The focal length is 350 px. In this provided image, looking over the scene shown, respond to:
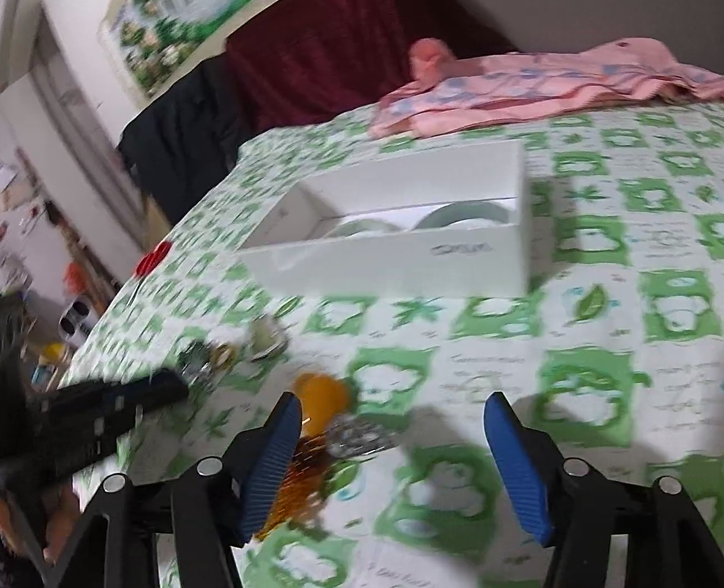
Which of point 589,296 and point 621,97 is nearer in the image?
point 589,296

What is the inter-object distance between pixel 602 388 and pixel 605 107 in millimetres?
329

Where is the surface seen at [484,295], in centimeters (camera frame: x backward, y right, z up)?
(-16.8, 6.2, 0.0)

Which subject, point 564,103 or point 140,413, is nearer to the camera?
point 140,413

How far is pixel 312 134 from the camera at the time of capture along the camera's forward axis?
56.1cm

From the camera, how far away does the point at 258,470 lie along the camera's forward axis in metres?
0.07

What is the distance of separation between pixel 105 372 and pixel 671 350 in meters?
0.49

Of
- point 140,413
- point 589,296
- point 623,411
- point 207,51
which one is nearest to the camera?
point 623,411

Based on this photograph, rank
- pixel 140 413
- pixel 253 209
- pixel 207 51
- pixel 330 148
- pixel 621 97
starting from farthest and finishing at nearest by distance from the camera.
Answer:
pixel 207 51 → pixel 330 148 → pixel 253 209 → pixel 621 97 → pixel 140 413

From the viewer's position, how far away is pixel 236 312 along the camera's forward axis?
0.864ft

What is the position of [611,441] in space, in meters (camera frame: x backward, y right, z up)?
(-0.092, 0.089, -0.052)

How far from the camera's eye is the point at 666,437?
81mm

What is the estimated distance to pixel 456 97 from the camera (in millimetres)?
385

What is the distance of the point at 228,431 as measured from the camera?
17.8 centimetres

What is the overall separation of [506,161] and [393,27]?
418 millimetres

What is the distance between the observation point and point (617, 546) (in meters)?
0.07

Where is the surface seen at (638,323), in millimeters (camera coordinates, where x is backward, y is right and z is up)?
(-117, 121, -11)

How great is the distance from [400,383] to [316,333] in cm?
6.9

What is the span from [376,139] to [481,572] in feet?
1.42

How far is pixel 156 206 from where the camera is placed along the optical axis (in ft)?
3.31

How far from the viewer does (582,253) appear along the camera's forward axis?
0.16 m

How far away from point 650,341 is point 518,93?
0.34m

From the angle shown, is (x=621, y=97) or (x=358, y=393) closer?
(x=358, y=393)
